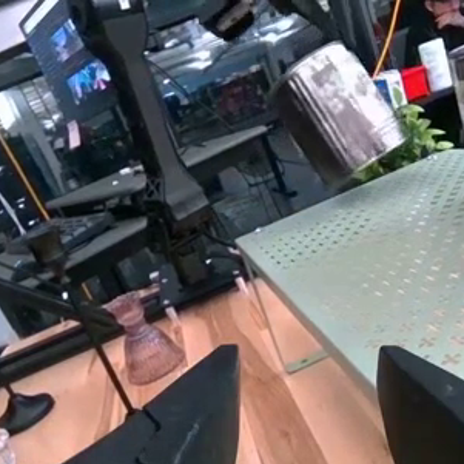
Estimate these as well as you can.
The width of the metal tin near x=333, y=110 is 7 cm.
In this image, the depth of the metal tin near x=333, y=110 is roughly 36 cm.
